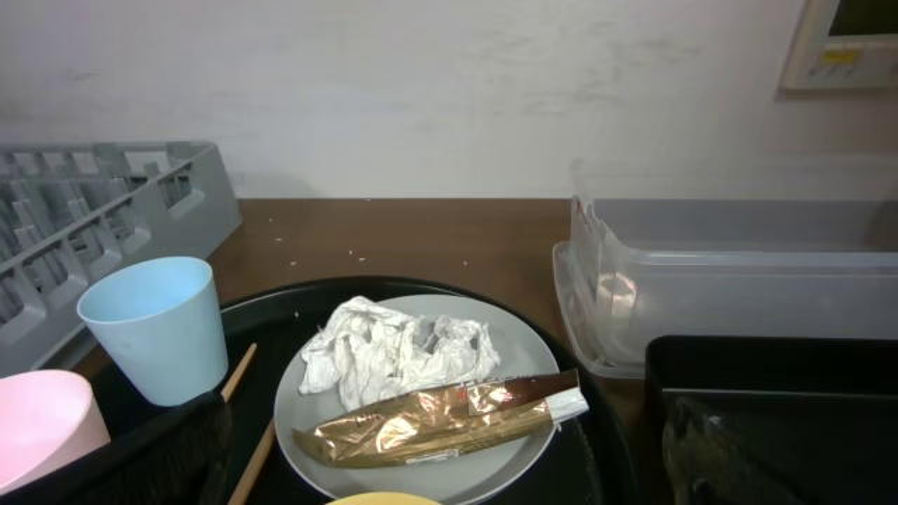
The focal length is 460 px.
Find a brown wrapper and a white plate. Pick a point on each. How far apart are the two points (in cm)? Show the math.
Brown wrapper: pixel (438, 422), depth ≈ 26.1 cm
White plate: pixel (456, 481), depth ≈ 25.8 cm
Gap across the image ≈ 3.4 cm
Depth gap = 26.1 - 25.8 = 0.3 cm
Distance = √(gap across the image² + depth gap²) = √(3.4² + 0.3²) = 3.4 cm
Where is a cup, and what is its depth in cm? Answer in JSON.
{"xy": [166, 321], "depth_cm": 27.4}
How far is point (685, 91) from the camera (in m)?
0.535
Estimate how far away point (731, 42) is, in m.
0.505
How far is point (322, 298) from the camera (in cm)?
41.0
